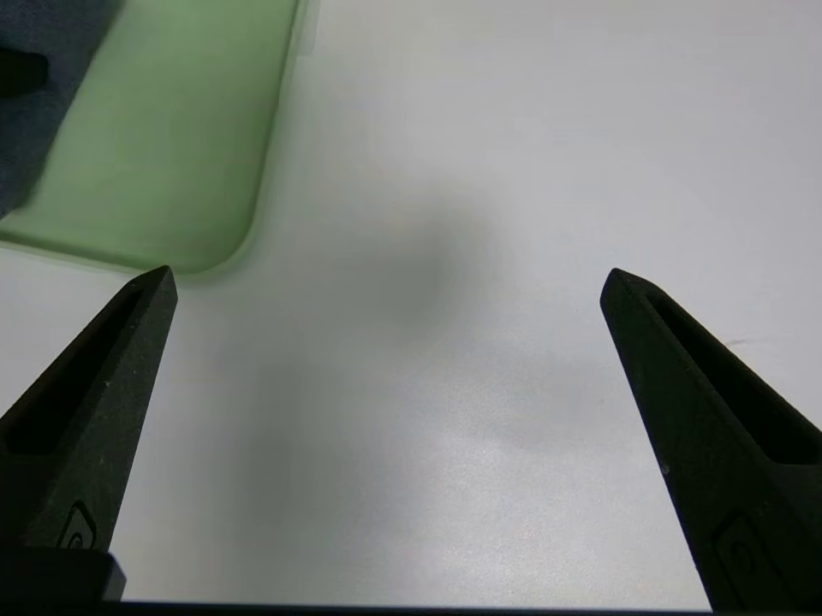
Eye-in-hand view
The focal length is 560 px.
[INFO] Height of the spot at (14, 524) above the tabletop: 7.1 inches
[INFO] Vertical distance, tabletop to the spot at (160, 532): 0.0 inches
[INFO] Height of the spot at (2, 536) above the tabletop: 7.1 inches
